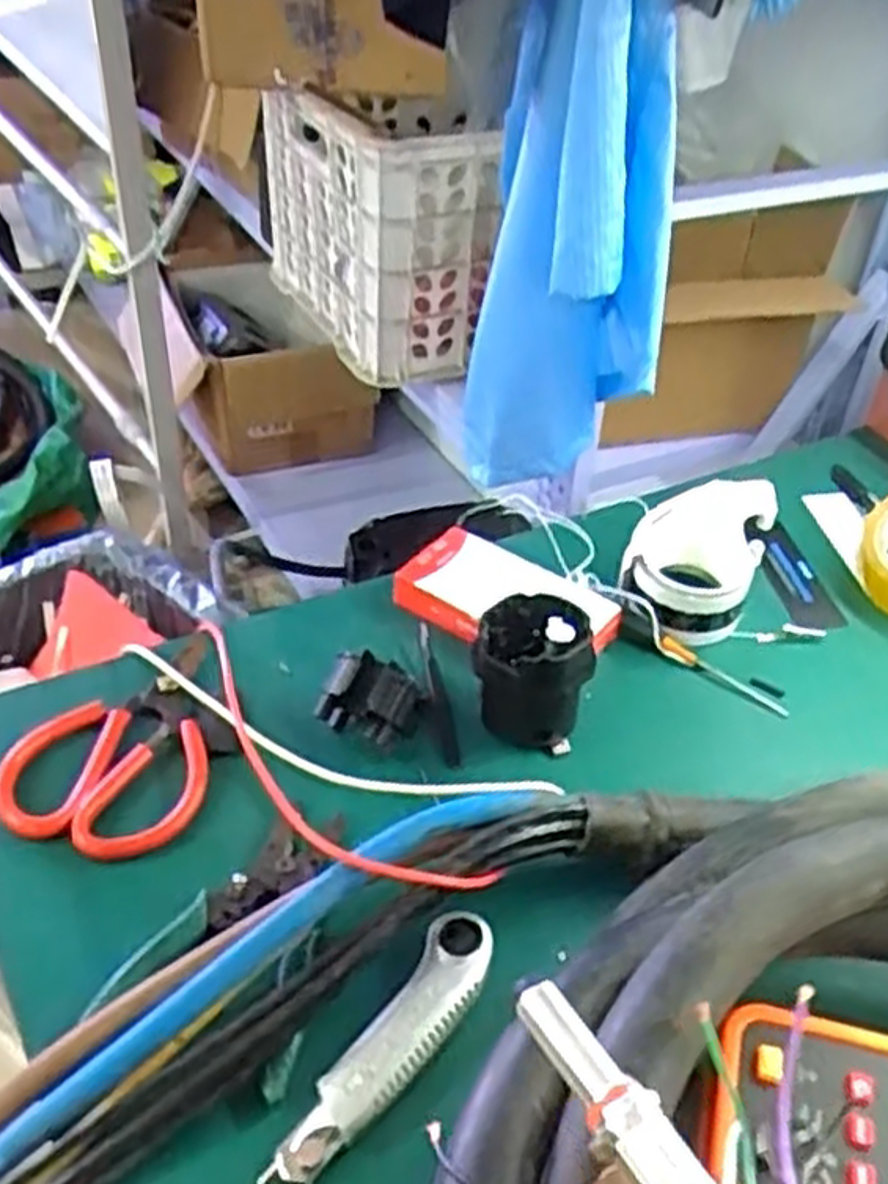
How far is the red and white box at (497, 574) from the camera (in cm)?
78.6
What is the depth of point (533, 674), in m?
0.657
